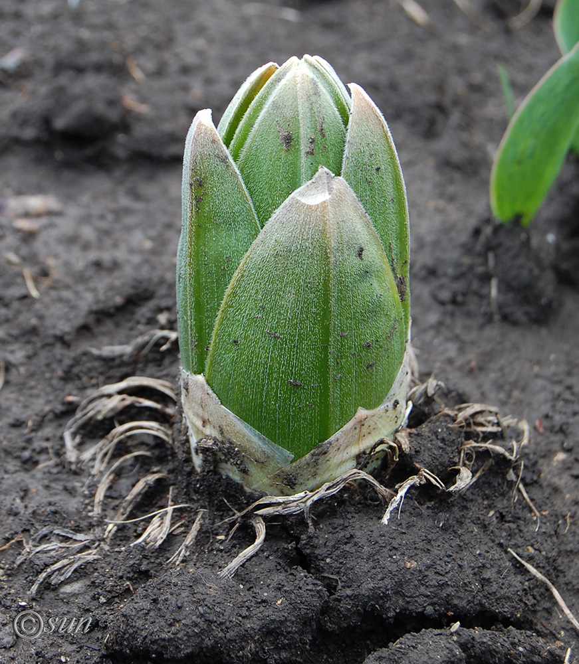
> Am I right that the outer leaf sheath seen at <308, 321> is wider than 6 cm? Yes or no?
No.
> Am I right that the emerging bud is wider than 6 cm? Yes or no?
No.
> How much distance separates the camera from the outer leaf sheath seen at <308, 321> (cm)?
20 cm.
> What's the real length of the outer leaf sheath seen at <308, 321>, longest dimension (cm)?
5 cm.
